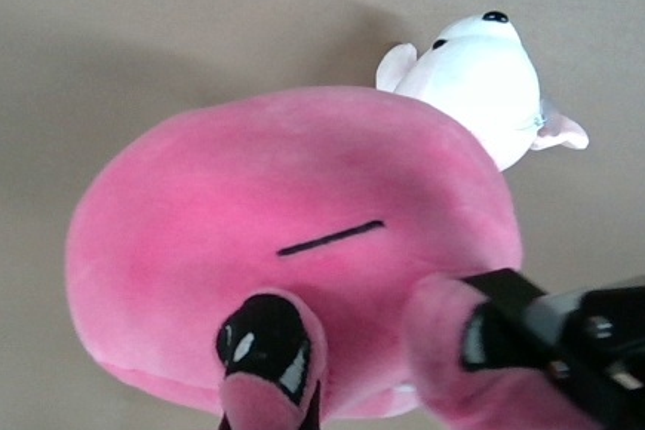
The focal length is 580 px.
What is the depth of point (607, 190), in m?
0.588
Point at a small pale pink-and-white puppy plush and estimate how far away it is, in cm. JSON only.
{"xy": [476, 74], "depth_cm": 35.4}
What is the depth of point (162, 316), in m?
0.181
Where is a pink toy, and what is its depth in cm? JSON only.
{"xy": [272, 252], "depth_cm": 17.7}
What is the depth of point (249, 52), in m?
0.485
